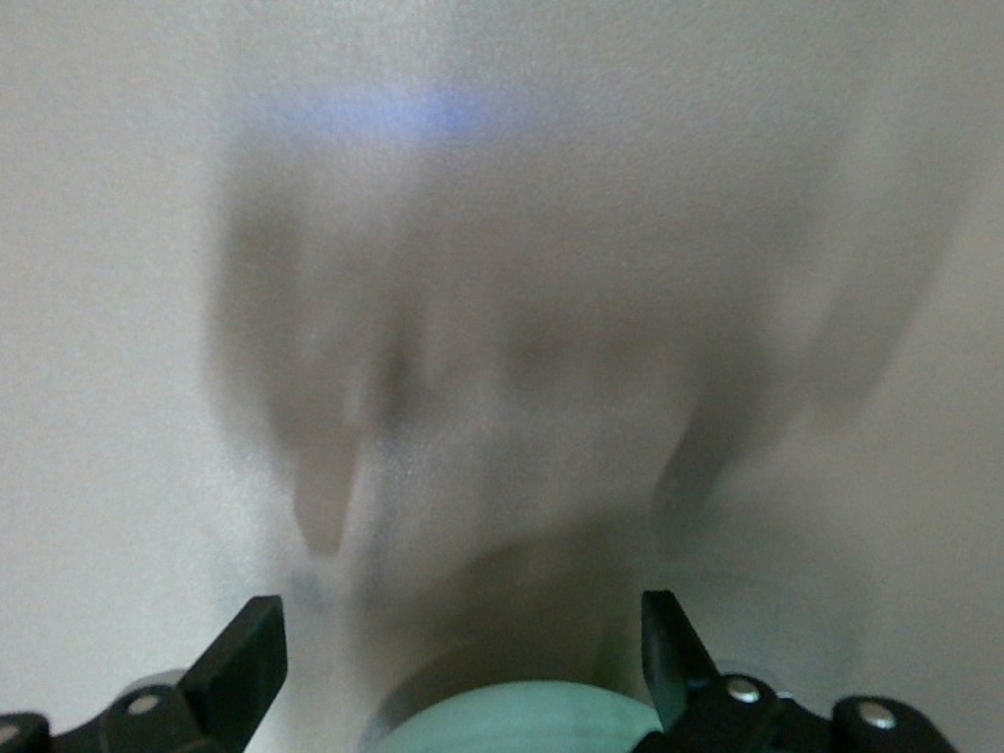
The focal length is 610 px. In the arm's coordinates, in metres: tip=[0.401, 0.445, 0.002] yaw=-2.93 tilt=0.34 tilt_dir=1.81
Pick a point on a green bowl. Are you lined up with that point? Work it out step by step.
Green bowl: pixel (518, 714)
Where the gripper would land: (466, 591)
Gap right in the image ≈ 0.013 m
Gap up in the image ≈ -0.025 m
Image right, in the arm's axes = (cos(yaw), sin(yaw)) = (cos(-2.93), sin(-2.93)) = (-0.978, -0.210)
Image up, in the arm's axes = (-sin(yaw), cos(yaw)) = (0.210, -0.978)
Move = gap right * image right + gap up * image up = 0.013 * (-0.978, -0.210) + (-0.025) * (0.210, -0.978) = (-0.018, 0.022) m
New position = tip + move = (0.401, 0.445) + (-0.018, 0.022) = (0.383, 0.467) m
Distance to move = sqrt((-0.018)^2 + 0.022^2) = 0.028 m
Lined up (within 0.02 m)? 0.028 >= 0.02, so no
